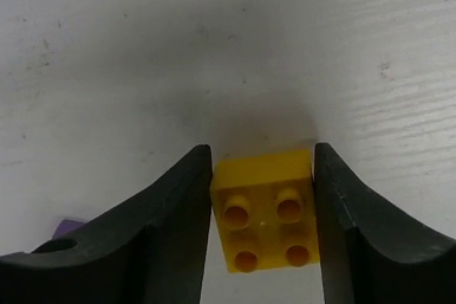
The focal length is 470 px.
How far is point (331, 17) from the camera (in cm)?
14.2
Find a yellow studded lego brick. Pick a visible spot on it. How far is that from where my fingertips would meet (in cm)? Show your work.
Where the fingertips would meet: pixel (264, 154), depth ≈ 14.9 cm
Yellow studded lego brick: pixel (261, 195), depth ≈ 13.1 cm
Ahead = object depth - fingertip depth = 13.1 - 14.9 = -1.8 cm
Right of the fingertips ≈ 0.0 cm
Down from the fingertips ≈ 0.9 cm
Distance = √(ahead² + right² + down²) = √((-1.8)² + 0.0² + 0.9²) = 2.0 cm
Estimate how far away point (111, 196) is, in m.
0.163
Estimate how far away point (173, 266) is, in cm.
9.0
